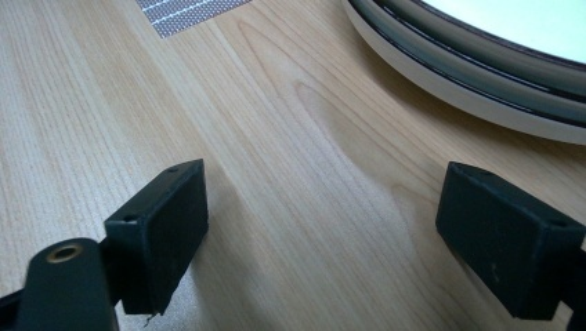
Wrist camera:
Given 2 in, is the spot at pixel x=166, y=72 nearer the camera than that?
No
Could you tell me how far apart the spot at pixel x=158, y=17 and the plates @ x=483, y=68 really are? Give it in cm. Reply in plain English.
The actual distance between the spot at pixel x=158, y=17 and the plates @ x=483, y=68 is close to 14.8 cm.
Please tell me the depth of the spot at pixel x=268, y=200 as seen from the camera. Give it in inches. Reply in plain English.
The distance from the camera to the spot at pixel x=268, y=200 is 4.1 in.
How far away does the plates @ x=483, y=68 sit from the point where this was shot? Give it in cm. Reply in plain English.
From the viewpoint of this photo, the plates @ x=483, y=68 is 8.0 cm away.
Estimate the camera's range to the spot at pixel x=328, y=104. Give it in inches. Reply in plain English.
The depth of the spot at pixel x=328, y=104 is 4.9 in.
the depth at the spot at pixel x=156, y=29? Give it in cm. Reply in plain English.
The distance from the camera to the spot at pixel x=156, y=29 is 14.7 cm.
